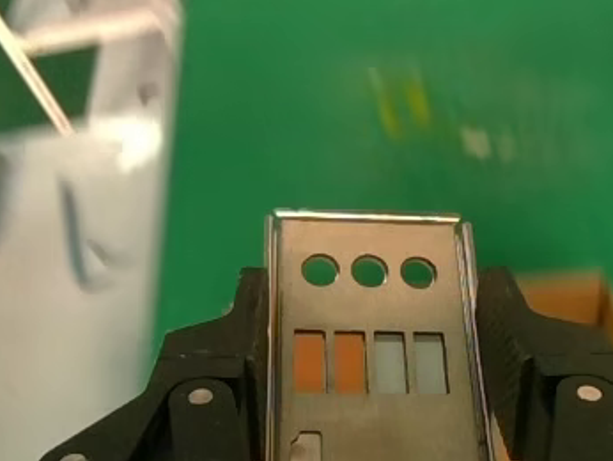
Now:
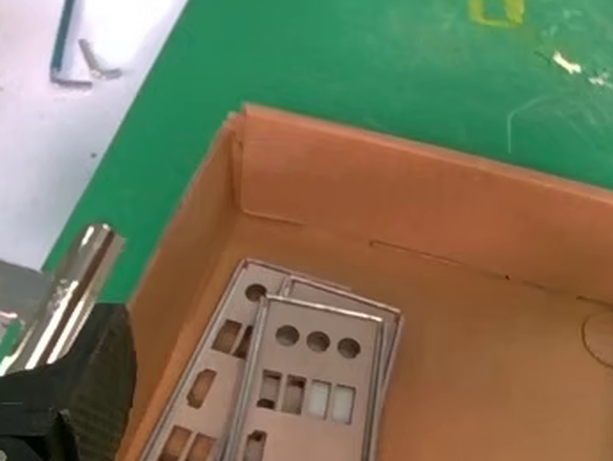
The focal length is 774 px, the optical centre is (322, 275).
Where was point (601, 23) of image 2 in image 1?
[492, 91]
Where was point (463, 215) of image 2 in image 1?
hidden
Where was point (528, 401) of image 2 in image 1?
hidden
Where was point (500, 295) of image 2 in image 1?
hidden
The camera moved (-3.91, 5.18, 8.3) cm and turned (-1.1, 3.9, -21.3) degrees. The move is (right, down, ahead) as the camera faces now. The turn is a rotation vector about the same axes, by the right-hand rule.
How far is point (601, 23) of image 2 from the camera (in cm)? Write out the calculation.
Same point in image 1: (492, 91)
Lens distortion: small
Without the rotation = (492, 91) rotated by (1.1, -3.9, 21.3) degrees = (496, 143)
Shift in y = 143 - 23 = 120 px
Pixels from centre = 143 - 275 = -132 px
Depth = (focal length * move down - pixels from centre * move ahead) / shift = (774 * 5.18 - (-132) * 8.3) / 120 = (4009.32 - (-1095.6)) / 120 = 5104.92 / 120 = 42.5 cm
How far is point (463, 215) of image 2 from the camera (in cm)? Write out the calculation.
Same point in image 1: hidden, so can't triangulate
Depth ~ 29.9 cm
